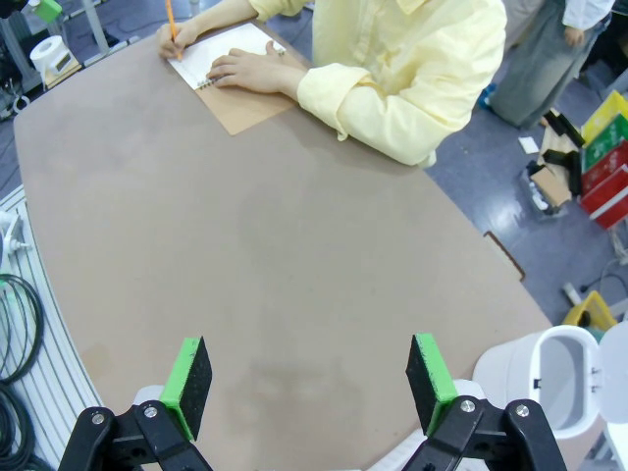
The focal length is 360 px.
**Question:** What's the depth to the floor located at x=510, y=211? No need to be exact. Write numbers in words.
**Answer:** one hundred sixty-seven centimetres

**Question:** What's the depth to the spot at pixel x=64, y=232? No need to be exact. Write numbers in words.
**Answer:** forty-six centimetres

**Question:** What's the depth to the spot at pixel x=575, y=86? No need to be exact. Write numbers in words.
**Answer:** two hundred thirty-three centimetres

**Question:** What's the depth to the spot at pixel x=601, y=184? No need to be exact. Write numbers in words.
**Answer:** one hundred fifty-five centimetres

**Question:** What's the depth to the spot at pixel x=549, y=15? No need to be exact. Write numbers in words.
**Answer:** one hundred fifteen centimetres

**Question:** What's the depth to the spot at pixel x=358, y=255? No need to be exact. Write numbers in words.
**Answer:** fifty centimetres

